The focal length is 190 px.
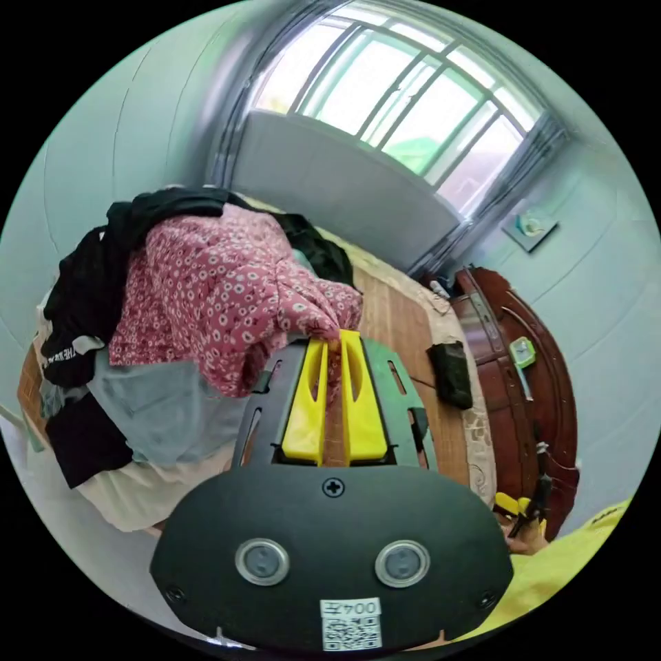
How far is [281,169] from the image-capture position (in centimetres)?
118.8

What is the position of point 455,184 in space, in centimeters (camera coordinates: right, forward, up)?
(117.7, 129.8, 146.6)

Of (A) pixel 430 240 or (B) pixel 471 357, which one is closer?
(B) pixel 471 357

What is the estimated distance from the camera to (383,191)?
54.84 inches

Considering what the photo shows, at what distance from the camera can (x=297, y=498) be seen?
0.043 meters

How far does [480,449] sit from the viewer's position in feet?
2.618

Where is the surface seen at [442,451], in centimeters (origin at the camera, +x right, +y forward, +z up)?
(48.8, 70.1, -51.1)

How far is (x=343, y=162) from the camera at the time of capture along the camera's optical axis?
3.885 feet

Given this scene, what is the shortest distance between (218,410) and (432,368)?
3.126ft

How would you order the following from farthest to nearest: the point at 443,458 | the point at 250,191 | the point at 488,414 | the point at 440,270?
the point at 440,270 → the point at 250,191 → the point at 488,414 → the point at 443,458

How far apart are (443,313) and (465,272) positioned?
2.200 ft

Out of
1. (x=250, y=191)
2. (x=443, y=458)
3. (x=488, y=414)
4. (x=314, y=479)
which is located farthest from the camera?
(x=250, y=191)

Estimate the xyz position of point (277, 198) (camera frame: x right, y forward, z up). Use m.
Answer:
(-0.479, 1.396, 1.191)

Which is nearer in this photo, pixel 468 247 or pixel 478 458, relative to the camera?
pixel 478 458

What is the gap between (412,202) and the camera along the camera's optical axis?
1.460 m

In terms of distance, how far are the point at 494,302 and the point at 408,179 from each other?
1293 millimetres

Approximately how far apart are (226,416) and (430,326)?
116.3 cm

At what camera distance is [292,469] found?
0.050 metres

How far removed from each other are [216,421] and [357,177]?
1.844 metres

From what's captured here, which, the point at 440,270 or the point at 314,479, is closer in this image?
the point at 314,479

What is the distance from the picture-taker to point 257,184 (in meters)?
1.276

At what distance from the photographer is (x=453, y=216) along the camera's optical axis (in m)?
1.519

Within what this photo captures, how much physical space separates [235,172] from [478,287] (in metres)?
2.288
